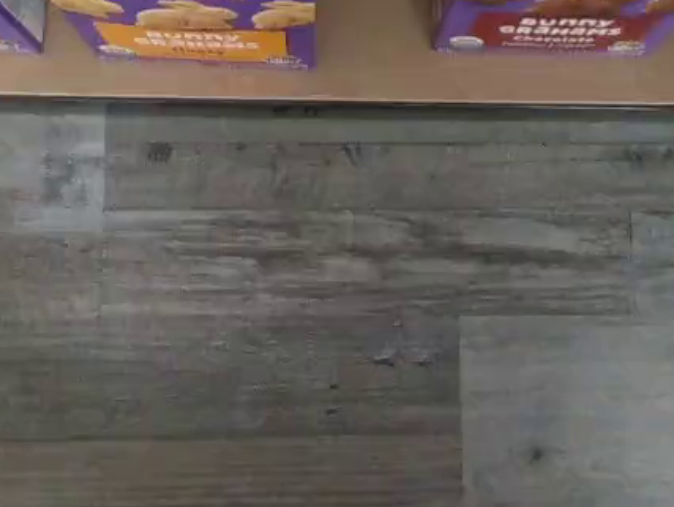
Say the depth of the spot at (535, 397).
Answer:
Roughly 65.9 cm.
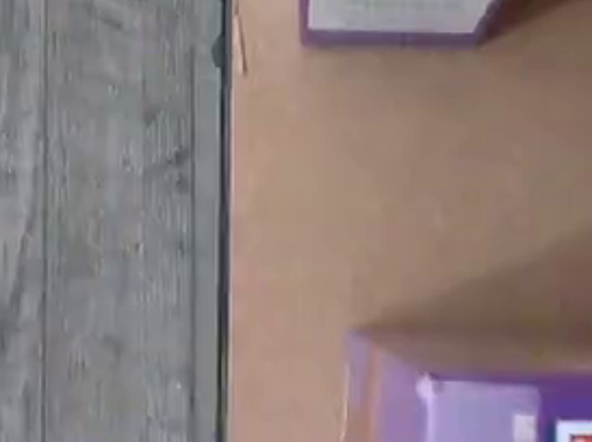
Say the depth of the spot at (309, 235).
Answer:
Roughly 34.7 cm.
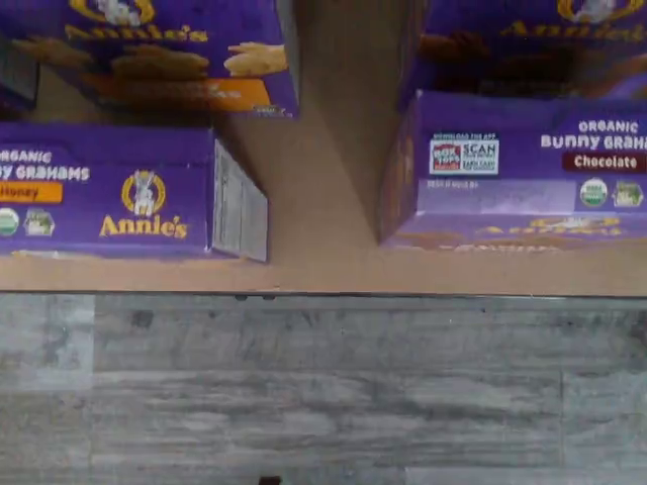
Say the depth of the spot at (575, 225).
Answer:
Roughly 25.5 cm.
